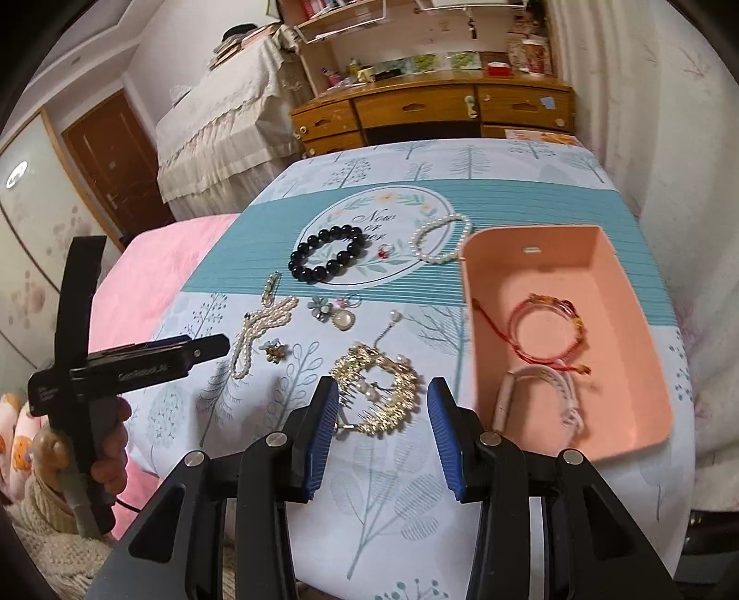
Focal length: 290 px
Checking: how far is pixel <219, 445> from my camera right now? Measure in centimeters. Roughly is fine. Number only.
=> 21
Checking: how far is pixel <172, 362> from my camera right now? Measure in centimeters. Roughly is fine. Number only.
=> 14
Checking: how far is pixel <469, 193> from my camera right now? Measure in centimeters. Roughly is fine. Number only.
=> 34
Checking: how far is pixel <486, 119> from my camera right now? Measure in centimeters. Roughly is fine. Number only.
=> 80
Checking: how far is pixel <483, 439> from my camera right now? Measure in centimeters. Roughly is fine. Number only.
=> 8
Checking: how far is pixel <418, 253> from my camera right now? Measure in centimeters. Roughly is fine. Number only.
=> 28
